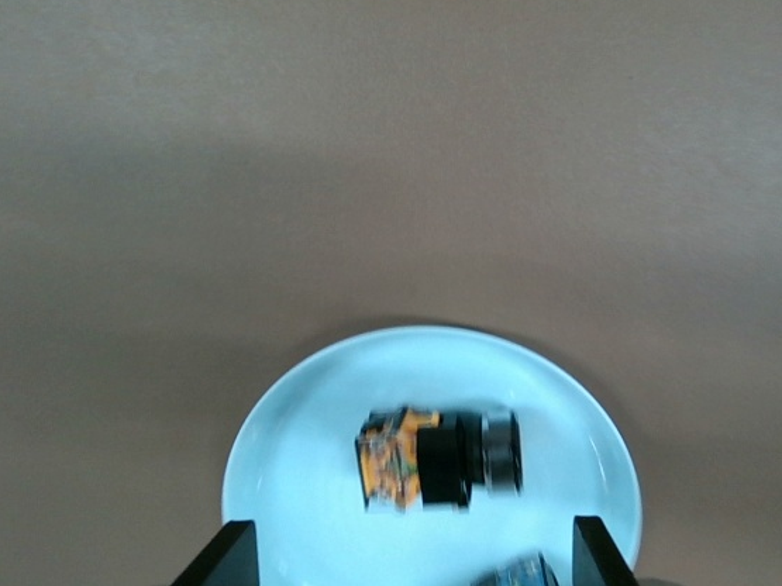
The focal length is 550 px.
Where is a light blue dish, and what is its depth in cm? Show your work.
Location: (343, 566)
Endpoints: (223, 505), (633, 470)
Apparent size = √((633 - 223)² + (505 - 470)²) = 411 px
Actual size ≈ 18.3 cm
Depth = focal length × actual size / apparent size = 550 × 18.3 / 411 = 24.5 cm
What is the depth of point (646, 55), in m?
0.204
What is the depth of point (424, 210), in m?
0.223
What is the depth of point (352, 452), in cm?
25.4
